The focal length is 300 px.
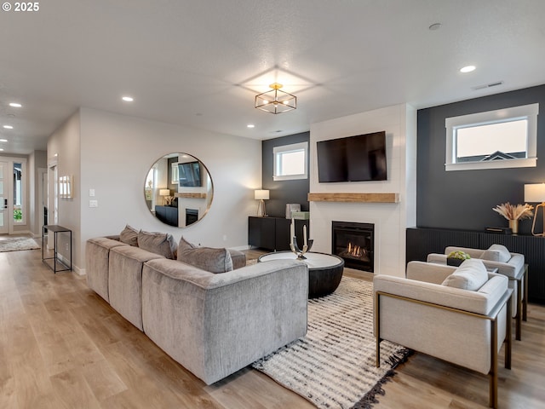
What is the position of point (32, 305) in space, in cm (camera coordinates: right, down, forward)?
(-272, 114, 344)

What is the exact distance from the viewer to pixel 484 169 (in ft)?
13.9

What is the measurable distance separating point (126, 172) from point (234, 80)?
8.82ft

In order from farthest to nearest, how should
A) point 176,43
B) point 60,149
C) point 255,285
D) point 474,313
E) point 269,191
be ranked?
point 269,191 > point 60,149 > point 176,43 > point 255,285 > point 474,313

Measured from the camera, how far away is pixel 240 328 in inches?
80.8

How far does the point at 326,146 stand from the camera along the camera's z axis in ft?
17.8

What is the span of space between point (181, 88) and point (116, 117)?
1809mm

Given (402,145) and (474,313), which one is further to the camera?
(402,145)

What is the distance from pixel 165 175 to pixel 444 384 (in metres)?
5.11

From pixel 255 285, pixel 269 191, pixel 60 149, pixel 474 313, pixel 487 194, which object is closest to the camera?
pixel 474 313

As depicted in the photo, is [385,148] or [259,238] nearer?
[385,148]

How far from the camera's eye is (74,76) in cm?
350

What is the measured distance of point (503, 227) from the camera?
4043 mm

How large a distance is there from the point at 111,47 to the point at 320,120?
3573 mm

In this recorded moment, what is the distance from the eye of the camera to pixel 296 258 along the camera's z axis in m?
4.15

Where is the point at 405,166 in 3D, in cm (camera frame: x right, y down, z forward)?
(202, -58, 461)

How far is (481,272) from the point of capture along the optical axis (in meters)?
2.11

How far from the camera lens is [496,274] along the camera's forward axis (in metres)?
2.24

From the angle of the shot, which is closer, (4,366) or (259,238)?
(4,366)

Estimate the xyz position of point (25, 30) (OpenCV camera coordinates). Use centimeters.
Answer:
(-208, -146, 254)

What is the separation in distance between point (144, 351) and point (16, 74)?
11.2 feet

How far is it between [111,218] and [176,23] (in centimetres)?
357

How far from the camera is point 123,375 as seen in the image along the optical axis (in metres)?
2.12
